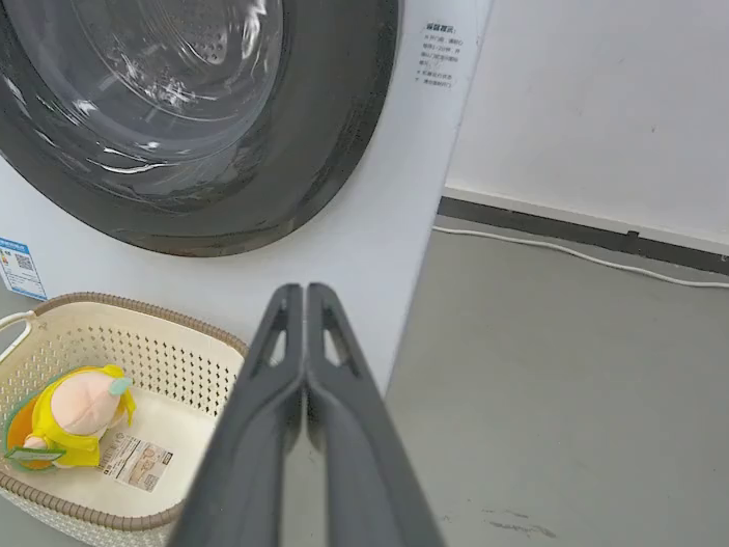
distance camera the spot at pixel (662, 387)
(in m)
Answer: around 0.823 metres
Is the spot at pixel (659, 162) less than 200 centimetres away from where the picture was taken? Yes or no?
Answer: yes
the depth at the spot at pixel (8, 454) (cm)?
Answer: around 46.4 centimetres
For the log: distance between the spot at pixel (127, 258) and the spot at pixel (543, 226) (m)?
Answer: around 0.808 metres
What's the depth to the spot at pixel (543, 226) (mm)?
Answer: around 1083 millimetres
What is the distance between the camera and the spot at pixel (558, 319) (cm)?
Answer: around 91.9 centimetres
